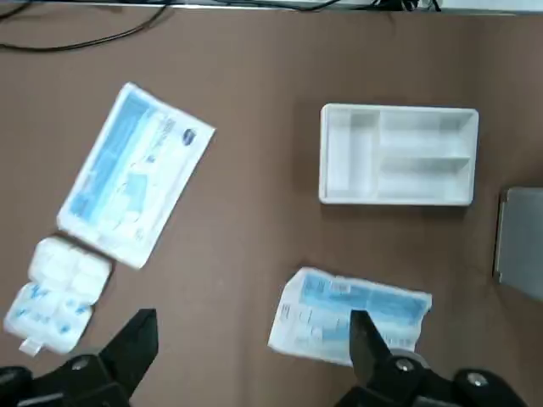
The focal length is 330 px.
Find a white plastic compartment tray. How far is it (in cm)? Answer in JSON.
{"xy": [387, 154], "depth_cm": 51.7}
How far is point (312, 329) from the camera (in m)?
0.526
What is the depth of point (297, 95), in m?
0.506
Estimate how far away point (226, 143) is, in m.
0.507
